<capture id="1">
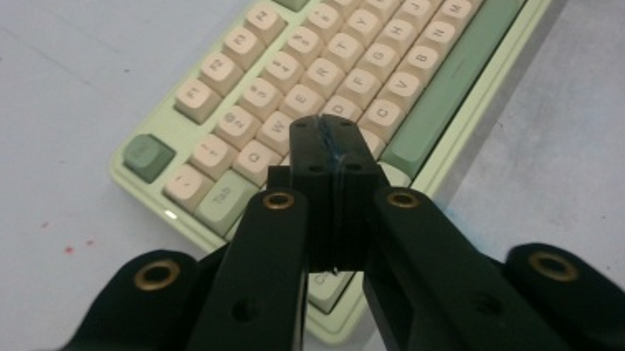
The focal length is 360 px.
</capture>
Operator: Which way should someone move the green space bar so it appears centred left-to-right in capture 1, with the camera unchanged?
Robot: left
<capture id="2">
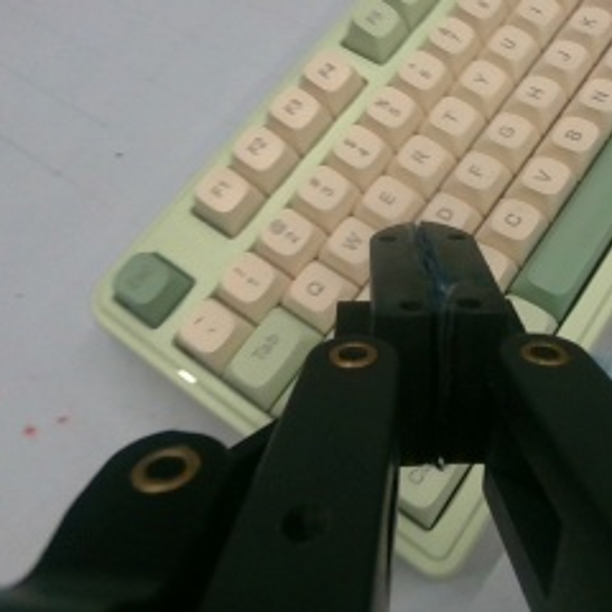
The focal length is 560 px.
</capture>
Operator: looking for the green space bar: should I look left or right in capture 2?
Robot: right
